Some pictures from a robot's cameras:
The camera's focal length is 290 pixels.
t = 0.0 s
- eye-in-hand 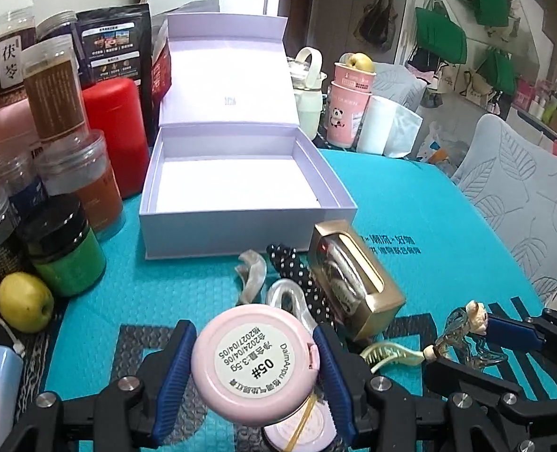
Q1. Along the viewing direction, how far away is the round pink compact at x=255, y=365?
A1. Roughly 0.094 meters.

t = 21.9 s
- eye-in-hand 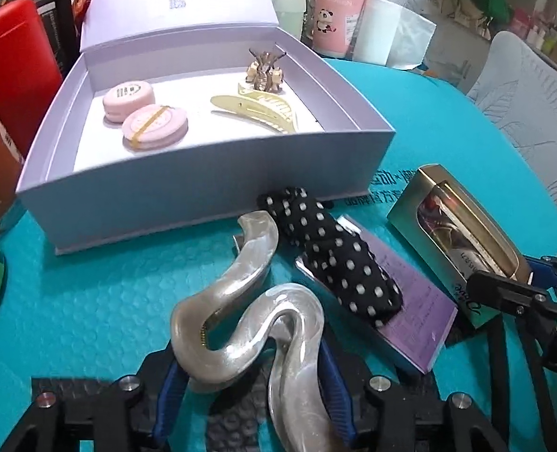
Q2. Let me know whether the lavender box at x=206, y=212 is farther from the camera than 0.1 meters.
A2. Yes.

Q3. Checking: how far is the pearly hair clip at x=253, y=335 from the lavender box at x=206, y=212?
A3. Close to 0.089 meters.

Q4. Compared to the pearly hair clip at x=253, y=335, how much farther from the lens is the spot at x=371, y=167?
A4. Something like 0.086 meters.

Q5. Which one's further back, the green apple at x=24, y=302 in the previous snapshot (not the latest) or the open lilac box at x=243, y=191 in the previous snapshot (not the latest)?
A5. I think the open lilac box.

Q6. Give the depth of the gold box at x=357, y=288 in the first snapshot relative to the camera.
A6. About 0.218 meters.

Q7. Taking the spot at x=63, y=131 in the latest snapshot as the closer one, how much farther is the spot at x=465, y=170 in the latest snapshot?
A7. Just about 0.093 meters.

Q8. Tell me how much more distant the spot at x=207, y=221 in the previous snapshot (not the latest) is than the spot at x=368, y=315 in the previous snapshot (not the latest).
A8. 0.066 meters farther.

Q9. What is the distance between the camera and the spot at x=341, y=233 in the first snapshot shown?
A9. Roughly 0.256 meters.

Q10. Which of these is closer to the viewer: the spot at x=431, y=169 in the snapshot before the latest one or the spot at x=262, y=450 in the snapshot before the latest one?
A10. The spot at x=262, y=450 in the snapshot before the latest one is the nearer one.

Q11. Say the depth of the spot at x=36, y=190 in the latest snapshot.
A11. The depth is 0.106 meters.

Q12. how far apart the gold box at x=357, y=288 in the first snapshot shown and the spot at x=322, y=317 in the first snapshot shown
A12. 0.037 meters

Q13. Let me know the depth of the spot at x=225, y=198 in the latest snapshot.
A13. Somewhere near 0.163 meters.

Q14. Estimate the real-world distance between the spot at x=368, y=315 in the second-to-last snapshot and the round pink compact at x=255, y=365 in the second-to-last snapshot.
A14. The distance is about 0.130 meters.

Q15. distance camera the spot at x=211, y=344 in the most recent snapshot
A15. 0.125 meters.

